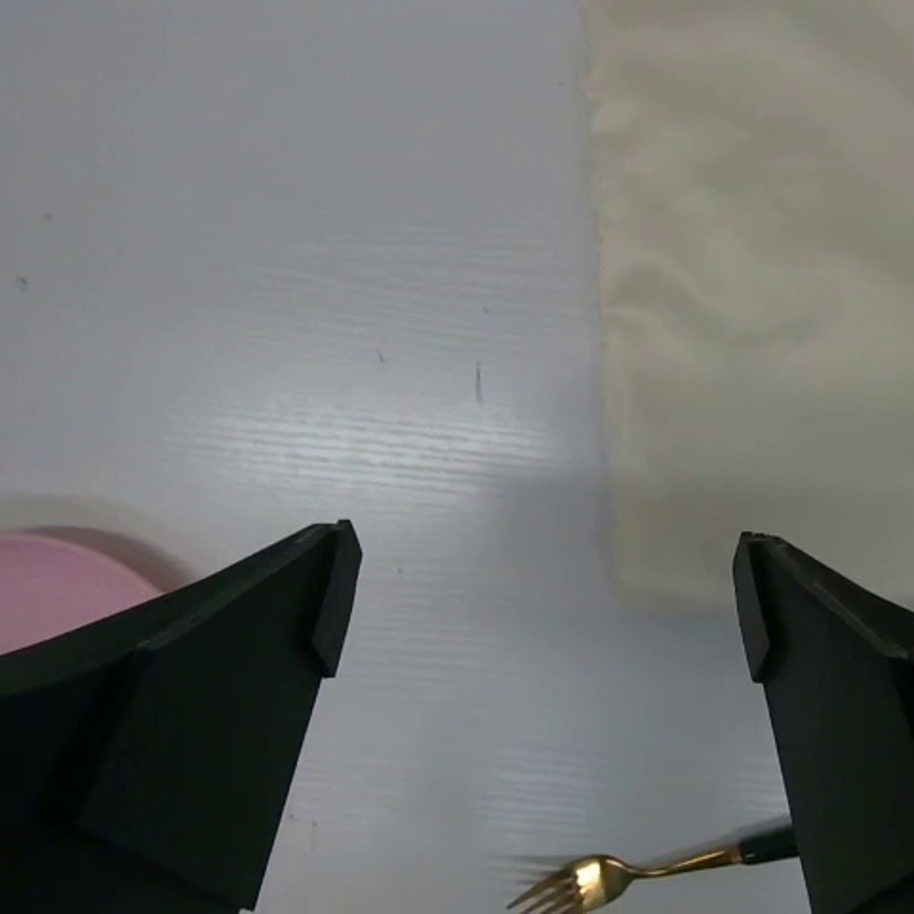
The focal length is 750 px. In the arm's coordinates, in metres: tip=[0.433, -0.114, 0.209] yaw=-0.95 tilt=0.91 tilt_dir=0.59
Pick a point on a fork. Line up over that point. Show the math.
Fork: pixel (610, 880)
Where the gripper would land: (546, 511)
Gap right in the image ≈ 0.029 m
Gap up in the image ≈ -0.172 m
Image right, in the arm's axes = (cos(yaw), sin(yaw)) = (cos(-0.95), sin(-0.95)) = (0.582, -0.813)
Image up, in the arm's axes = (-sin(yaw), cos(yaw)) = (0.813, 0.582)
Move = gap right × image right + gap up × image up = 0.029 × (0.582, -0.813) + (-0.172) × (0.813, 0.582) = (-0.123, -0.124) m
Target = tip + move = (0.433, -0.114) + (-0.123, -0.124) = (0.310, -0.238) m
Distance to move = √((-0.123)² + (-0.124)²) = 0.175 m
Lined up already (within 0.02 m)? 0.175 ≥ 0.02, so no
